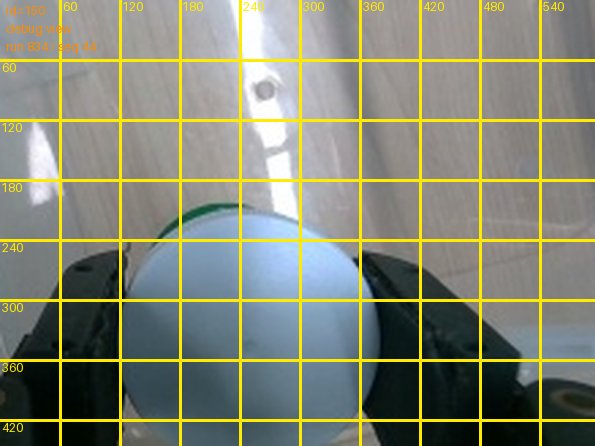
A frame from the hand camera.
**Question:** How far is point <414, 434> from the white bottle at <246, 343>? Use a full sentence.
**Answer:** The white bottle at <246, 343> lies at a distance from point <414, 434> of about 26 millimetres.

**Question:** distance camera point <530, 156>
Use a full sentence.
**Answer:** Relative to the camera, point <530, 156> sits at a depth of 208 millimetres.

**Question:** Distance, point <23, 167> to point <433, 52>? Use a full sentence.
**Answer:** Point <433, 52> lies at a distance from point <23, 167> of about 134 millimetres.

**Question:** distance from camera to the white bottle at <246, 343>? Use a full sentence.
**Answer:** From the lens, the white bottle at <246, 343> is about 85 millimetres away.

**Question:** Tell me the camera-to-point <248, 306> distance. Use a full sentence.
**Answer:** Point <248, 306> lies at roughly 85 millimetres from the camera.

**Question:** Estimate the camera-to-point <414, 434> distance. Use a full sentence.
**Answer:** The range from the camera to point <414, 434> is 81 millimetres.

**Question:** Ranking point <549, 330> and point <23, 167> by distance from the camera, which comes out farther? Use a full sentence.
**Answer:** Of point <549, 330> and point <23, 167>, the more remote from the camera is point <549, 330>.

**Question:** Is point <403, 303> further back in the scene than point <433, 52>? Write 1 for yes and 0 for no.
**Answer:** 0

